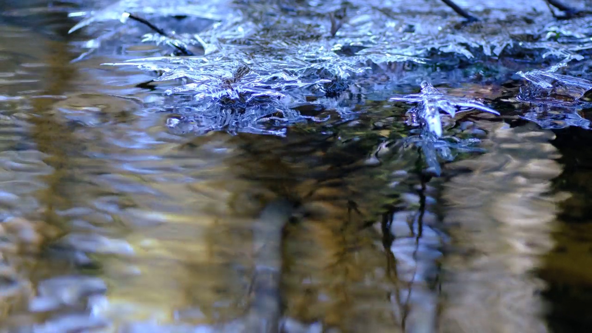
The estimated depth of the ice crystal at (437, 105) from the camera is 36.8 centimetres.
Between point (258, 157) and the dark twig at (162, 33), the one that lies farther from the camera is the dark twig at (162, 33).
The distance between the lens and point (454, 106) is 37.6 centimetres.
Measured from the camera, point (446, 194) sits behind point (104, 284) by 4.3 centimetres.
